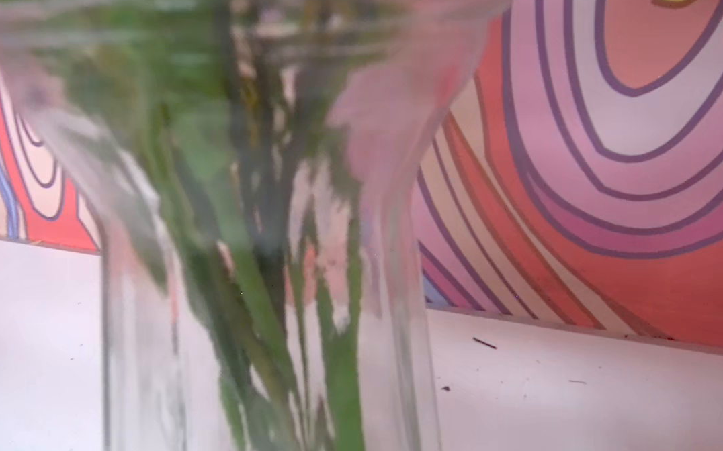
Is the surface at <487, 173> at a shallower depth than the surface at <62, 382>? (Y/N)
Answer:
N
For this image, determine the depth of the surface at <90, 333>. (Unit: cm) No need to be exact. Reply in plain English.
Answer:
The estimated depth of the surface at <90, 333> from the camera is 28 centimeters.
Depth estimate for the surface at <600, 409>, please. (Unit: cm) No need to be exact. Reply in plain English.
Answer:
The surface at <600, 409> sits 25 centimeters from the camera.
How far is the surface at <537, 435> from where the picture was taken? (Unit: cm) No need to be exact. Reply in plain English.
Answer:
The distance from the camera to the surface at <537, 435> is 23 centimeters.
